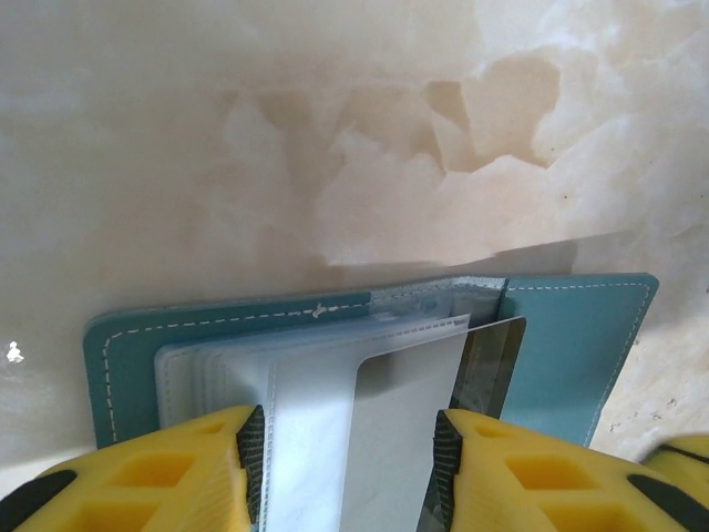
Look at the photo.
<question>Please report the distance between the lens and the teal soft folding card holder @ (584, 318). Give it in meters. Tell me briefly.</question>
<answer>Close to 0.140m.</answer>
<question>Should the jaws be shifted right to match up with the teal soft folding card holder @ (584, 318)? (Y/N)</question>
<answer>Y</answer>
